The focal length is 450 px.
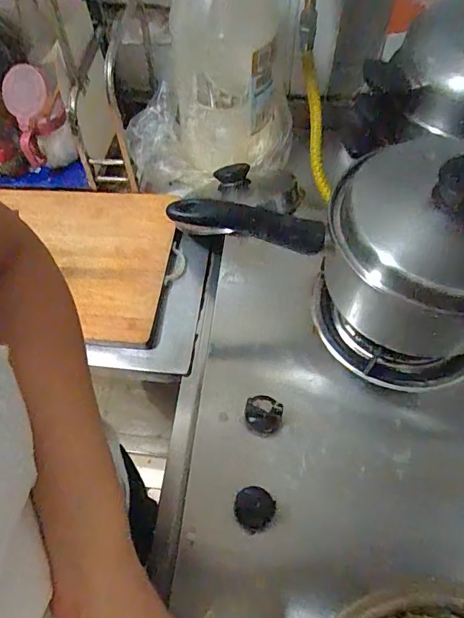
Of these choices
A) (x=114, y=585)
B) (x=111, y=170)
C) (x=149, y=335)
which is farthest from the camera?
(x=111, y=170)

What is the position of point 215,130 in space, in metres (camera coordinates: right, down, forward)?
(-0.029, -0.292, 0.744)

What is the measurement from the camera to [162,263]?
2.150 ft

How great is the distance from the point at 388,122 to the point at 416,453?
21.39 inches

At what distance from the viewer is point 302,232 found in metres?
0.451

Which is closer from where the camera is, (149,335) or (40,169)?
(149,335)

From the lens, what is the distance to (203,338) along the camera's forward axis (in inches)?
25.01

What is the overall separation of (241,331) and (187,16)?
46.5 centimetres

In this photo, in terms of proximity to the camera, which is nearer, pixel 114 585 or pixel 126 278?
pixel 114 585

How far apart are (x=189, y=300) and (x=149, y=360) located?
110 millimetres

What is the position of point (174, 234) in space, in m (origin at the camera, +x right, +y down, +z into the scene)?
(-0.090, -0.116, 0.703)

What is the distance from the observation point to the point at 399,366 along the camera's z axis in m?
0.519

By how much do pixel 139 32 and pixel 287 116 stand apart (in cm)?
29.3

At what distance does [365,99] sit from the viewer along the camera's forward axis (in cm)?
75.1

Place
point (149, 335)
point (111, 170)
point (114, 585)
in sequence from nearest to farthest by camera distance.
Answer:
point (114, 585)
point (149, 335)
point (111, 170)

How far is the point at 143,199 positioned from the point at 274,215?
35.2 cm

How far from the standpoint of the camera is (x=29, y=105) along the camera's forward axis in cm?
68.5

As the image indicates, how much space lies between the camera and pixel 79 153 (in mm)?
715

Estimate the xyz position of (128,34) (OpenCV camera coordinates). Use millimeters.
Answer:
(-182, -477, 784)

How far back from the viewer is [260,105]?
0.715 meters

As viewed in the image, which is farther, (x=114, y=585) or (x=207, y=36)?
(x=207, y=36)

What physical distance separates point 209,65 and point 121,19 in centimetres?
21.0

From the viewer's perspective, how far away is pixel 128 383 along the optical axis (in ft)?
2.094
